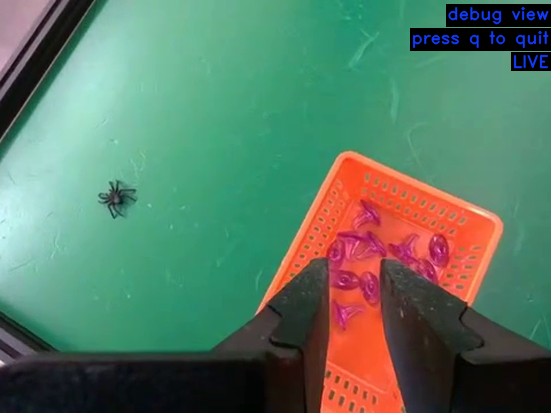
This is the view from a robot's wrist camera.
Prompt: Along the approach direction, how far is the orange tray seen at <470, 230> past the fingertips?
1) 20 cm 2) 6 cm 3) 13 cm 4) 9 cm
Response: 3) 13 cm

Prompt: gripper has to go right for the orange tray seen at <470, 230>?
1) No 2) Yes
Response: 2) Yes

